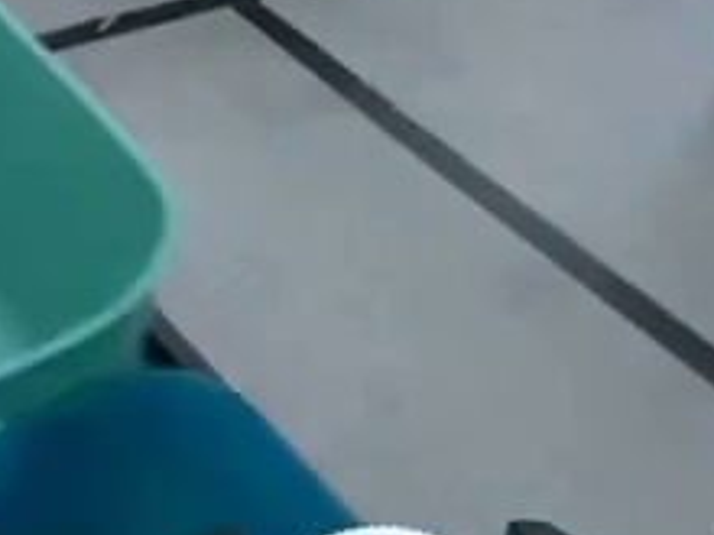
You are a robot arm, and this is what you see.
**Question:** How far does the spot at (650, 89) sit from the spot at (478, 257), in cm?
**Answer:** Around 71.7 cm, point to point.

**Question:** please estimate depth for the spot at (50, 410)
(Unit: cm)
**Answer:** Roughly 17.3 cm from the viewpoint.

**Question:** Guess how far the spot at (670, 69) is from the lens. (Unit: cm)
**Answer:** The camera is 225.6 cm from the spot at (670, 69).

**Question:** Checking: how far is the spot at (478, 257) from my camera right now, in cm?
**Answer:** Roughly 168.4 cm.

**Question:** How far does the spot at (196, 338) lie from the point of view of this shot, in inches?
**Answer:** 56.9 in or so.

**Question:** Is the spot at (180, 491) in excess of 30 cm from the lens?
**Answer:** no

